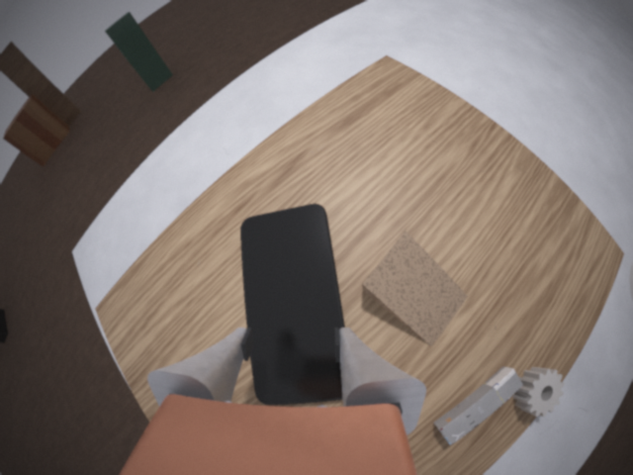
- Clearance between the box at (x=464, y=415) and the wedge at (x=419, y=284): 5 centimetres
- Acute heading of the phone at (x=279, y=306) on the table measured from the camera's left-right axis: 82 degrees
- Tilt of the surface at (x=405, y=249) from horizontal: 23 degrees
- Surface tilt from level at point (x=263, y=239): 0 degrees
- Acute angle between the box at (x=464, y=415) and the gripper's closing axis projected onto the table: 31 degrees
